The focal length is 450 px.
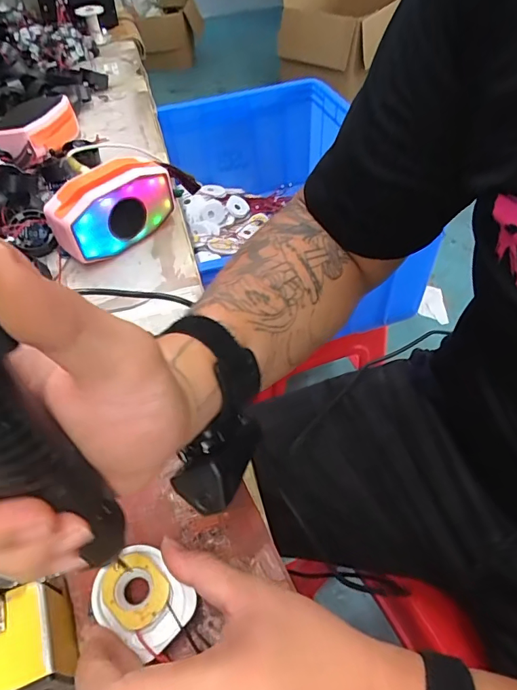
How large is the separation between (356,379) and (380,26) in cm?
216.4

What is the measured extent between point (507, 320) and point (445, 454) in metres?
0.173

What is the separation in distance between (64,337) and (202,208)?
0.824 meters

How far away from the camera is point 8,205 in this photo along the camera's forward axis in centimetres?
59.0

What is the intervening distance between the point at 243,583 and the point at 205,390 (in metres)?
0.112

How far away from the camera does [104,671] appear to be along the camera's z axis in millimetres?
192

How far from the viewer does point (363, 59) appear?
2.103 m

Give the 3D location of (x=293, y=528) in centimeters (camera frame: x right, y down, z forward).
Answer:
(3.6, 18.6, 45.3)

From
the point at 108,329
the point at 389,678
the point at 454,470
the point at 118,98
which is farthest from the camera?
the point at 118,98

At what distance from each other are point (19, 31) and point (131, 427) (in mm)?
1100

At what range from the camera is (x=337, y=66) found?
2.138 meters

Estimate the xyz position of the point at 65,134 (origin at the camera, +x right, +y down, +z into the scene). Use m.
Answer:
(-0.295, -0.321, 0.682)

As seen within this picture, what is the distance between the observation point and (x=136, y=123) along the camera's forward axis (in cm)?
74.9

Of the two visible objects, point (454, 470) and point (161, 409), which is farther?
point (454, 470)

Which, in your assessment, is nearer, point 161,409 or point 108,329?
point 108,329

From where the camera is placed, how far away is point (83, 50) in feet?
3.068

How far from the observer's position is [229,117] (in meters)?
0.914

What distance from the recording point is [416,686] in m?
0.209

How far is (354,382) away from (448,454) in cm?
12.6

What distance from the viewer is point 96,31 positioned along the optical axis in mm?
982

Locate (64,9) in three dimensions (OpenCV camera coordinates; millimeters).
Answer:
(-404, -697, 927)

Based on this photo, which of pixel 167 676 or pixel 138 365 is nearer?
pixel 138 365

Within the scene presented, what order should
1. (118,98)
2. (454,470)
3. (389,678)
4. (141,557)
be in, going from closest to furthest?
(389,678)
(141,557)
(454,470)
(118,98)
